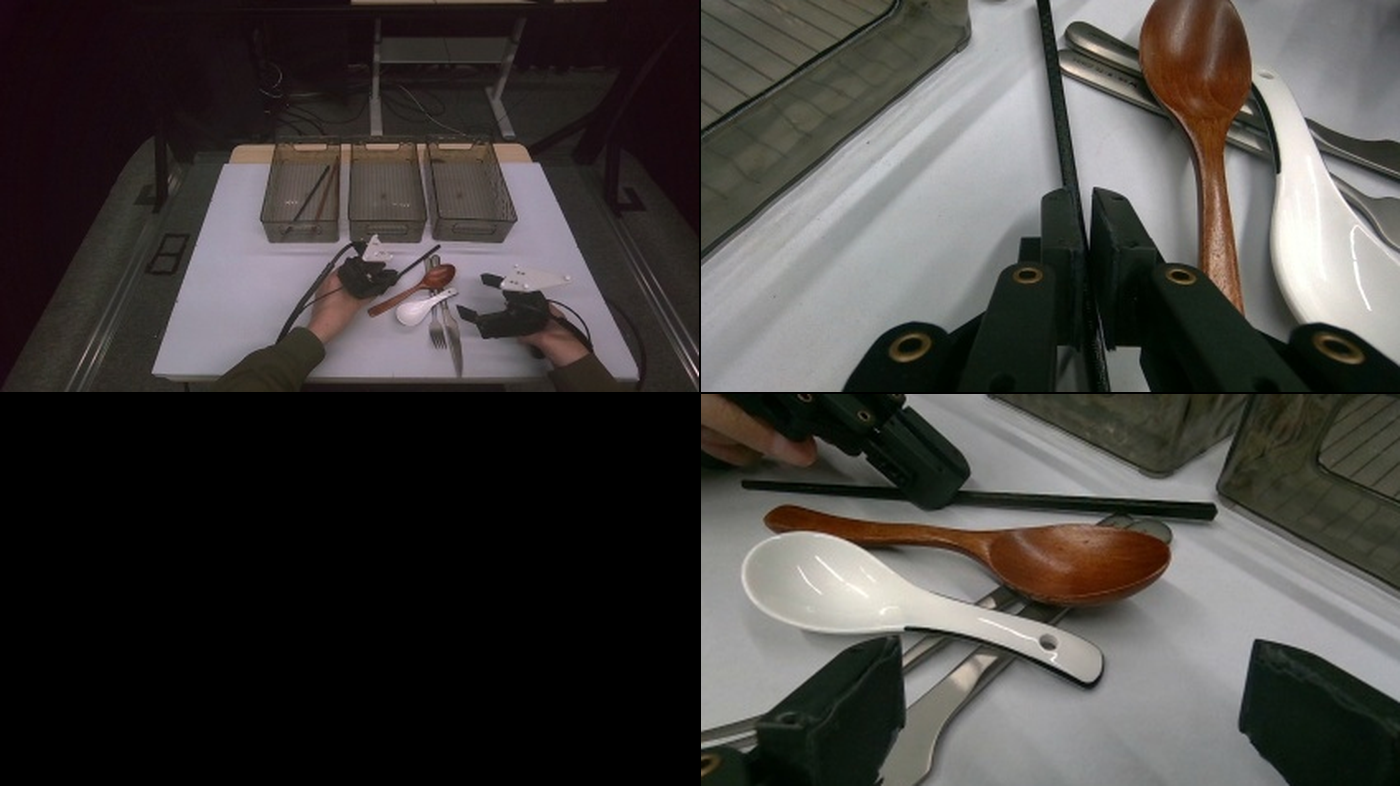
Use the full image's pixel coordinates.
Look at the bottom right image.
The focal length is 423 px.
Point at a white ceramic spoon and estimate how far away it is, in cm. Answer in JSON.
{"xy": [833, 588], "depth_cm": 15.8}
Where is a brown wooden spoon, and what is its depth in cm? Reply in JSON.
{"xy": [1056, 556], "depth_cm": 15.3}
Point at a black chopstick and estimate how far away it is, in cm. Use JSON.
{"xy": [1075, 503], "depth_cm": 19.5}
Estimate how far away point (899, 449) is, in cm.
18.7
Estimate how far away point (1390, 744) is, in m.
0.060
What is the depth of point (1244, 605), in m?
0.162
